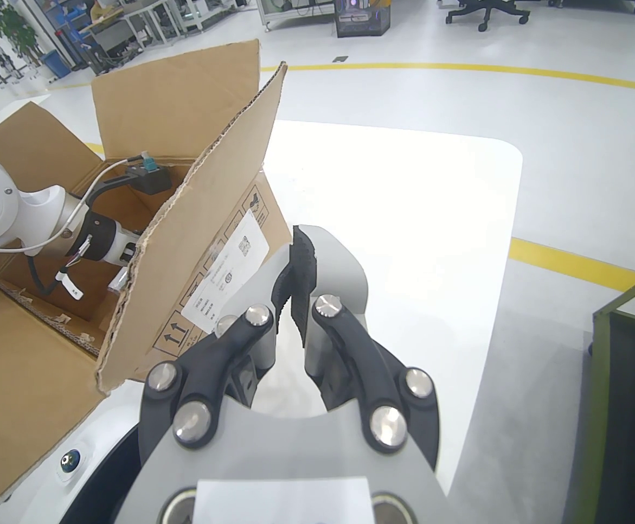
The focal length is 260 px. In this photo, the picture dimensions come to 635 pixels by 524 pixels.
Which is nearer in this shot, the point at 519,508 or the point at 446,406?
the point at 446,406

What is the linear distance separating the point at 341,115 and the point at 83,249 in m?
1.700

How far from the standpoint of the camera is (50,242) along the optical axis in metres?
0.240

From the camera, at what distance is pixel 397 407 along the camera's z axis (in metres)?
0.064

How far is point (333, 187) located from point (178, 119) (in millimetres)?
265

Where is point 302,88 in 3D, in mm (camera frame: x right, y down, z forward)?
(-118, -1342, 1904)

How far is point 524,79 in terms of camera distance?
5.091 ft

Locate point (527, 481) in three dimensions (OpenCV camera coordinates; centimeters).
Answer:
(58.1, 60.5, 71.0)

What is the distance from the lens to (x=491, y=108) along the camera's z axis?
1445mm

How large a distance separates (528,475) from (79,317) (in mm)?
1139

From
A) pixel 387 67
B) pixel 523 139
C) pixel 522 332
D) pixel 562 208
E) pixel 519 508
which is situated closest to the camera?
pixel 519 508

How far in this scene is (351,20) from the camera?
226.5 centimetres

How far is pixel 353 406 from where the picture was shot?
2.56 inches

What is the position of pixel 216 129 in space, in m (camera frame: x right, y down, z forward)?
(-0.122, -0.156, 0.289)

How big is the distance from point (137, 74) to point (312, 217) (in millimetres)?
308

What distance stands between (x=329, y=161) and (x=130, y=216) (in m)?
0.382

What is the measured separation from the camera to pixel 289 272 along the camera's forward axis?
4.30 inches

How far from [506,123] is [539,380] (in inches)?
50.29

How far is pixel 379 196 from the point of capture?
43.7 centimetres

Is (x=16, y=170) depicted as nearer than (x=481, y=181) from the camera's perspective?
Yes

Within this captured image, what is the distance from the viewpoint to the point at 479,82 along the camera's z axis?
62.77 inches

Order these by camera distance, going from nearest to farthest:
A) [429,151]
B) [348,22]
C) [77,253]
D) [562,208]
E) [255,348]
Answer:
[255,348]
[77,253]
[429,151]
[562,208]
[348,22]

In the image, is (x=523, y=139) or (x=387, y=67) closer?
(x=523, y=139)
